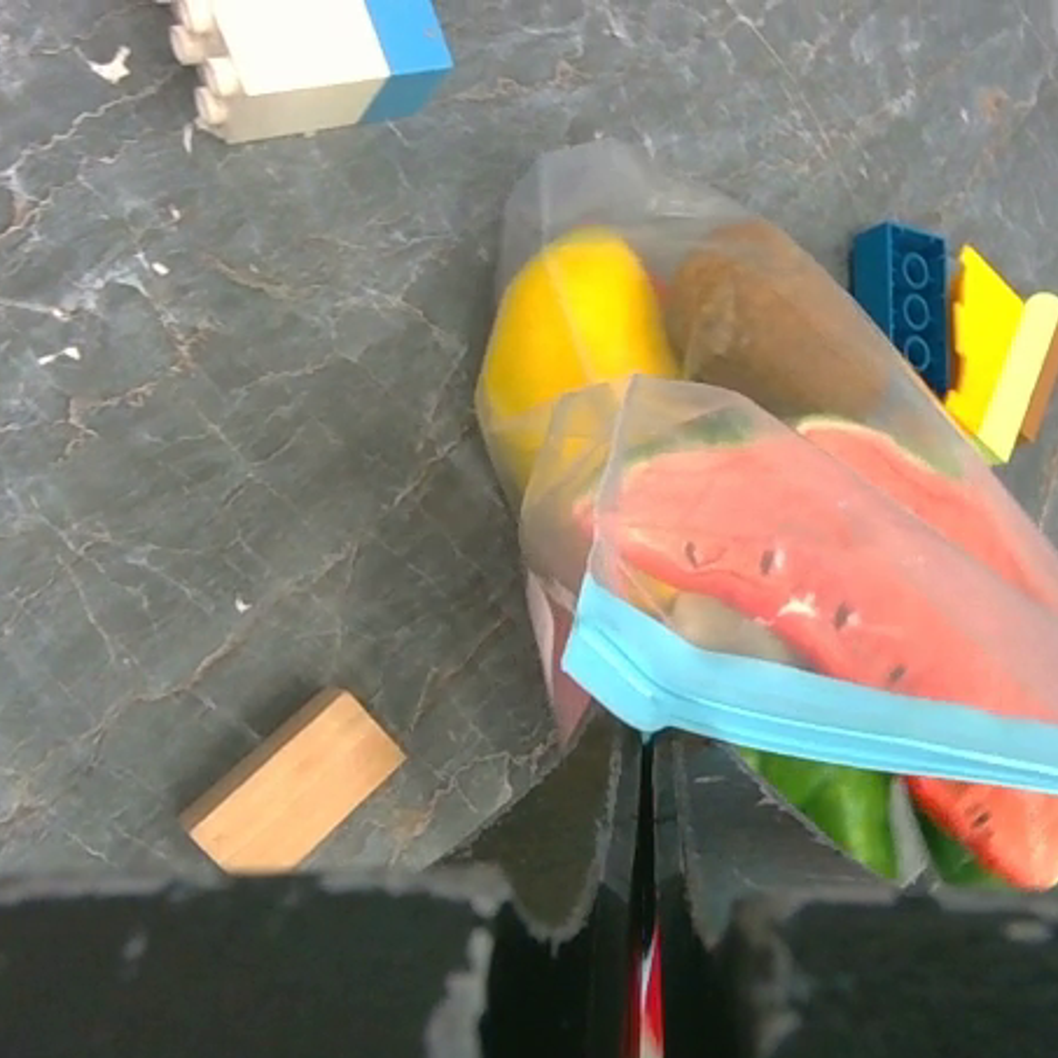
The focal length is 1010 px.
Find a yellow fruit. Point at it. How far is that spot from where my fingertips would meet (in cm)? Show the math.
Where the fingertips would meet: pixel (650, 689), depth ≈ 14.9 cm
Yellow fruit: pixel (575, 337), depth ≈ 26.5 cm
Forward = object depth - fingertip depth = 26.5 - 14.9 = 11.6 cm
Right of the fingertips ≈ -2.1 cm
Down from the fingertips ≈ -7.8 cm
Total distance = sqrt(forward^2 + right^2 + down^2) = sqrt(11.6^2 + (-2.1)^2 + (-7.8)^2) = 14.1 cm
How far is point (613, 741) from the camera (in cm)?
11.0
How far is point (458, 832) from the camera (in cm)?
29.8
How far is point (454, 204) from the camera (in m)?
0.31
